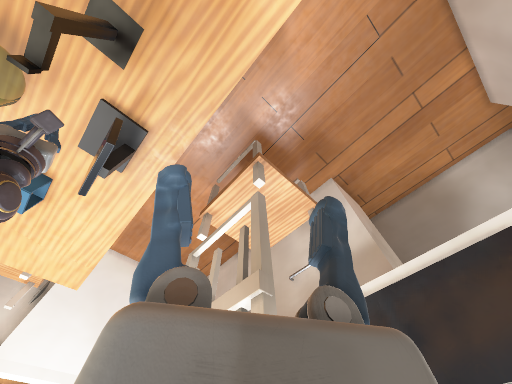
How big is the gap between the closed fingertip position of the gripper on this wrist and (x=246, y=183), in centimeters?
84.0

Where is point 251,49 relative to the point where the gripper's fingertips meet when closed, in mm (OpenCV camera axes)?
(-9, -320, 336)

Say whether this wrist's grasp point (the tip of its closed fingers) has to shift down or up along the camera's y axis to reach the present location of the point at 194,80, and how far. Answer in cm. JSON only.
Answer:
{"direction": "up", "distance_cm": 26.7}

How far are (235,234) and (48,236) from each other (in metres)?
0.752

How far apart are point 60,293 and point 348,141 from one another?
2281 mm

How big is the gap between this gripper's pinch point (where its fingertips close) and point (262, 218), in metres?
0.457

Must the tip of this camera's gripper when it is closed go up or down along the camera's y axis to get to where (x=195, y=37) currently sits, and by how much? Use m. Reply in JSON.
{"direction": "up", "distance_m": 0.337}

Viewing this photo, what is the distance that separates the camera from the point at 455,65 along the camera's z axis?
1.157 m

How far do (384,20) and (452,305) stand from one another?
1.285m

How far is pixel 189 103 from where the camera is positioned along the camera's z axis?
51.6cm

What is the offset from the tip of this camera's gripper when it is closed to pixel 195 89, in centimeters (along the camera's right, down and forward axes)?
(-14.6, -25.1, 37.6)

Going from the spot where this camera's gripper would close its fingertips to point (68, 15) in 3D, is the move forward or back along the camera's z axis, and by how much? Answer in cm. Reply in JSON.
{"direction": "forward", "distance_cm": 20.1}

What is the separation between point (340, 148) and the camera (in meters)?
1.409

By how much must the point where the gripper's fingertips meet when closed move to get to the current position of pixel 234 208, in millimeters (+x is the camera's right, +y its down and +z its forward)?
(-108, 81, 915)

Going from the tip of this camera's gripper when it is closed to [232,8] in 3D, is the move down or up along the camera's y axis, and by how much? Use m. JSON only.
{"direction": "up", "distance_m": 0.378}

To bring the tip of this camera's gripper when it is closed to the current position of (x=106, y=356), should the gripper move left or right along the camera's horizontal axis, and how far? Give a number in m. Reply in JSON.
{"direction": "left", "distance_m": 0.024}

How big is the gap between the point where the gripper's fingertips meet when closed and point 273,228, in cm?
101.6

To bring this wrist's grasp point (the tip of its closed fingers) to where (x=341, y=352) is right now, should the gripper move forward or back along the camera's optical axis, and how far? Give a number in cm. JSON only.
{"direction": "back", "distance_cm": 7.9}

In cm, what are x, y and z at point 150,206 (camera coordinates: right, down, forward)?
(-84.2, 11.6, 164.1)

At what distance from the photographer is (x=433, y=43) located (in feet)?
3.611
